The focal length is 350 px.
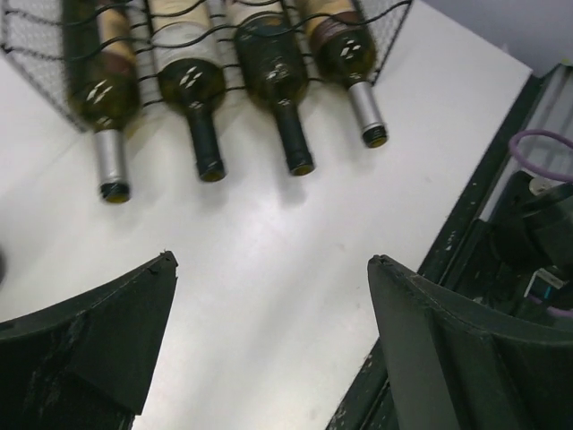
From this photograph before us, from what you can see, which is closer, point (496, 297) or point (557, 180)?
point (496, 297)

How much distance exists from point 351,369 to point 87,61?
40.9 centimetres

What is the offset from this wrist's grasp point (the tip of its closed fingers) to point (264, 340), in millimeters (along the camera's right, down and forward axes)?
(-19, 106, 211)

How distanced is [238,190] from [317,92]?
6.62 inches

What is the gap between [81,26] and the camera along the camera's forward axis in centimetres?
35.3

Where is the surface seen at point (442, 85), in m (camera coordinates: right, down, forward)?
(0.211, -0.183, 0.477)

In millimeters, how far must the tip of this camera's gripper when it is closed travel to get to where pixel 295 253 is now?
242

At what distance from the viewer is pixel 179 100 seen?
360mm

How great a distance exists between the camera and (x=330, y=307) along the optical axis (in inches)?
14.84

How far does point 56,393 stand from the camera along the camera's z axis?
0.234 ft

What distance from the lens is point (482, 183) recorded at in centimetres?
44.2

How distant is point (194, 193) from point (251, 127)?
0.107 m

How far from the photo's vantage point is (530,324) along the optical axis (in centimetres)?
7.7

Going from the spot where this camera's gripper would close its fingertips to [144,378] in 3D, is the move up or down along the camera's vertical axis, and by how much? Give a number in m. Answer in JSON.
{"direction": "down", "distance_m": 0.035}

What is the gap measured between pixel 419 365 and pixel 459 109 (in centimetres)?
45.9

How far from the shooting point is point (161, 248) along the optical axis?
0.375 m

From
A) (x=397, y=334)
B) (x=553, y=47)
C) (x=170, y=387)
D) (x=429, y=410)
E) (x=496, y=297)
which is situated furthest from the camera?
(x=553, y=47)

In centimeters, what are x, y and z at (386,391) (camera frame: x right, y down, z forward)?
(10.1, 17.8, 36.0)

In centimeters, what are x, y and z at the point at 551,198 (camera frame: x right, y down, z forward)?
(23.3, -1.8, 30.7)

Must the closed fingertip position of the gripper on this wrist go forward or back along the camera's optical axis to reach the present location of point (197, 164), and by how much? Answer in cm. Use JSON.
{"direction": "forward", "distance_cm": 19.5}

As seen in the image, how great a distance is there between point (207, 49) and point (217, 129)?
91 mm

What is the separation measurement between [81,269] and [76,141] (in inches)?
5.85

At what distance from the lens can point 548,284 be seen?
40.0 centimetres

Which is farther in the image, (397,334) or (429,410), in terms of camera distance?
(397,334)

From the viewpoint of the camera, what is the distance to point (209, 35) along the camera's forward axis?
0.371 metres

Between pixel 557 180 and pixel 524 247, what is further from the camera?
pixel 557 180

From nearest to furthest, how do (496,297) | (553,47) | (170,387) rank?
(170,387) < (496,297) < (553,47)
